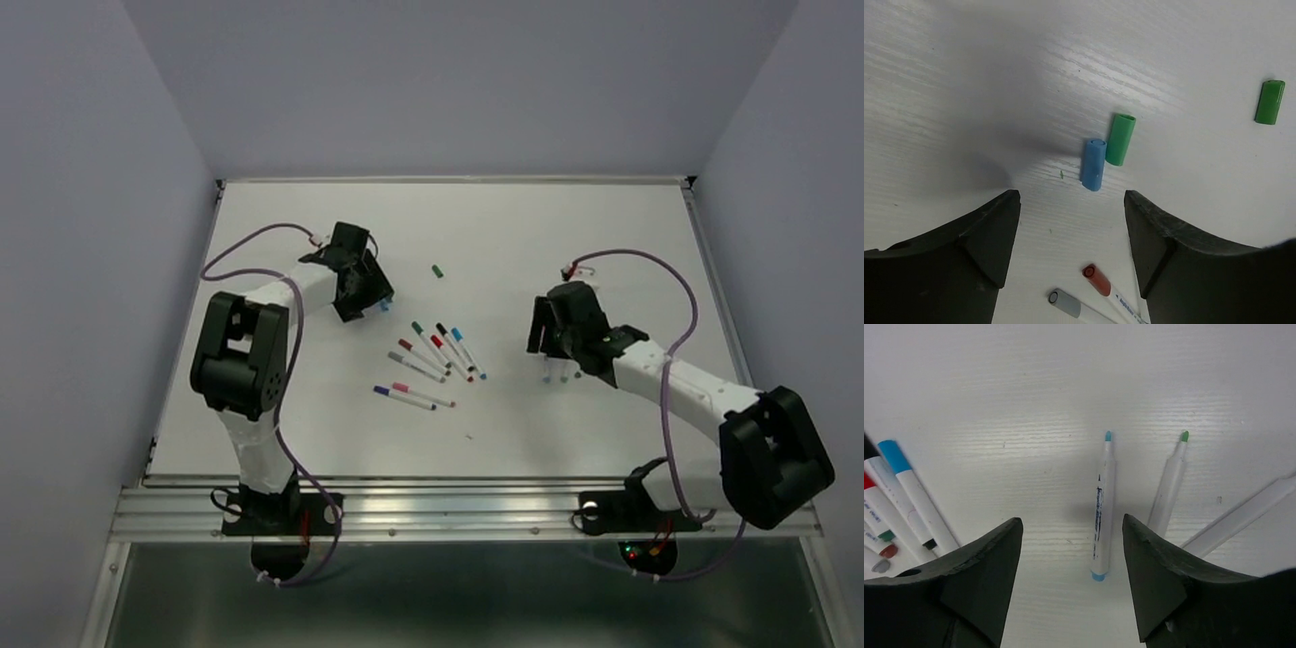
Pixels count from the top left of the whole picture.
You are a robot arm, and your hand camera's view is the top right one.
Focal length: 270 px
I'd like to know the width of the blue pen cap located at (1093, 164). Answer: roughly 0.013 m
What's the biggest dimension of the blue pen cap located at (1093, 164)? Answer: roughly 0.032 m
What's the overall length of the green pen cap located at (1120, 139)? Answer: roughly 0.031 m
I'm curious how wide the green pen cap located at (1120, 139) is. Answer: roughly 0.012 m
Say which is more distant from the camera: the blue pen cap located at (1093, 164) or the grey-capped pen located at (1065, 302). Answer: the grey-capped pen
How far into the scene is the red-capped pen located at (1097, 278), counting from the camera? Answer: roughly 0.207 m
Range to the green pen cap located at (1120, 139)? Answer: roughly 0.157 m
